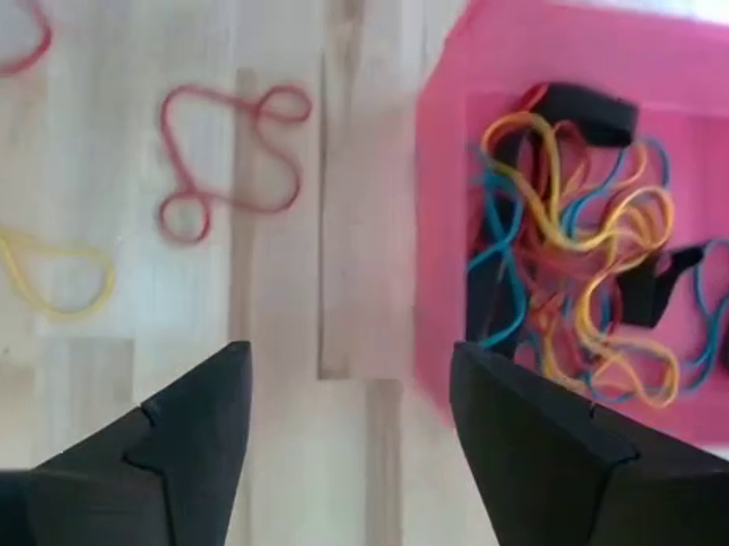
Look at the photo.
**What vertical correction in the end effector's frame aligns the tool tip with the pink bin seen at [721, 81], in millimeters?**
Up by 62 mm

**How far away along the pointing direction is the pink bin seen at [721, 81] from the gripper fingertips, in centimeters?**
19.8 cm

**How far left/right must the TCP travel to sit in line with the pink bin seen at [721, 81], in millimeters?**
Right by 210 mm

